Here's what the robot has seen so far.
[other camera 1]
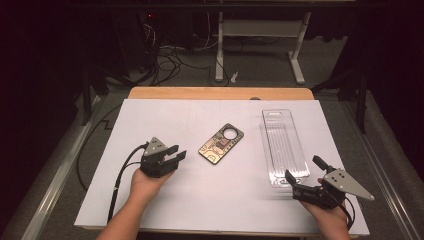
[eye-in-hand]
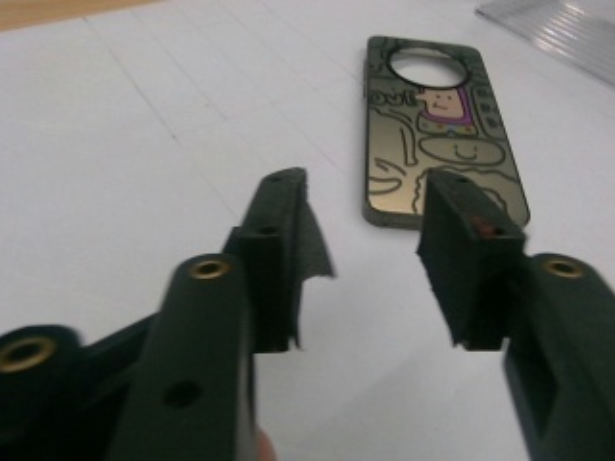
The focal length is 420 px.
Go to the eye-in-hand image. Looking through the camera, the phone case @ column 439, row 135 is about 0.218 meters away.
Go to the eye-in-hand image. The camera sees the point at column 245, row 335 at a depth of 0.066 meters.
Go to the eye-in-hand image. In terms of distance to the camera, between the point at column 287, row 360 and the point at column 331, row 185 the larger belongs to the point at column 331, row 185.
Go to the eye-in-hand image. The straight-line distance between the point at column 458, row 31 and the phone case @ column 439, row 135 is 0.149 meters.
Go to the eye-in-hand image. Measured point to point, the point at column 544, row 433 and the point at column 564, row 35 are 0.361 meters apart.
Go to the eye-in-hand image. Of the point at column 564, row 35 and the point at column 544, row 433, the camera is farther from the point at column 564, row 35.
